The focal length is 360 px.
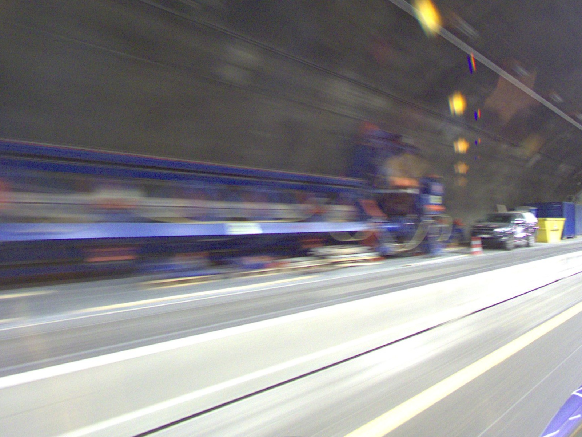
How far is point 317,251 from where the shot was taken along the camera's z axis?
11146 mm

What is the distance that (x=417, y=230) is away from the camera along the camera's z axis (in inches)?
587

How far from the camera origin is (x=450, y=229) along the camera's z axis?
18.2m

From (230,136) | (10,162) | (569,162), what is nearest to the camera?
(10,162)

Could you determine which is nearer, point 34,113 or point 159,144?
point 34,113

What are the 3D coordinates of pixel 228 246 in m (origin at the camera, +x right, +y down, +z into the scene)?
(-1.75, 0.76, 10.11)

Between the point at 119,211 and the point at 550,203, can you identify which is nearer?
the point at 119,211

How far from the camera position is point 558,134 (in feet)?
75.2

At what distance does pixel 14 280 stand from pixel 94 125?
12.3ft

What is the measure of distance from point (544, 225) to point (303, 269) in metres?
19.9

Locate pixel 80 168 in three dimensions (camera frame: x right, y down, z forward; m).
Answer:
(-4.11, -0.94, 7.10)

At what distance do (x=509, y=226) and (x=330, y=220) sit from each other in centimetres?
1026

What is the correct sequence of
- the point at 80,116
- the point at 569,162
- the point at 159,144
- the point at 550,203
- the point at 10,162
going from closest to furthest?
the point at 10,162 → the point at 80,116 → the point at 159,144 → the point at 550,203 → the point at 569,162

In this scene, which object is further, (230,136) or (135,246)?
(230,136)

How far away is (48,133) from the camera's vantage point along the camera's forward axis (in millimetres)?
8267

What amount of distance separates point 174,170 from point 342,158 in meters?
7.72

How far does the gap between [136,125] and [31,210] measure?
3.53m

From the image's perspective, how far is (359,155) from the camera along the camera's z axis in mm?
13445

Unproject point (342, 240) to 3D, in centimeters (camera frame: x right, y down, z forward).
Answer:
(182, 76, 1277)

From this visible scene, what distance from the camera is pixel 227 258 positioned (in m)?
10.2

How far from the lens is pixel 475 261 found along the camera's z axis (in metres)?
12.0

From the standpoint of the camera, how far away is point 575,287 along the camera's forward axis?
299 inches

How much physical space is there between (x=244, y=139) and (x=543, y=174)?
26812 mm
